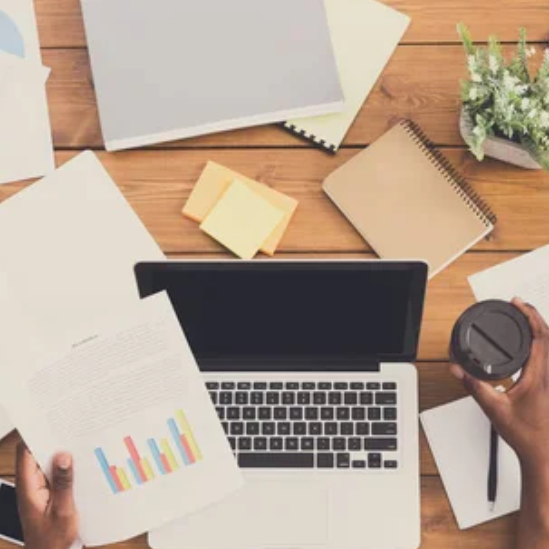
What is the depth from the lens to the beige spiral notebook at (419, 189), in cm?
113.5
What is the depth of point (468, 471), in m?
1.084
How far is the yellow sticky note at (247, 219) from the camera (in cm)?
113.5
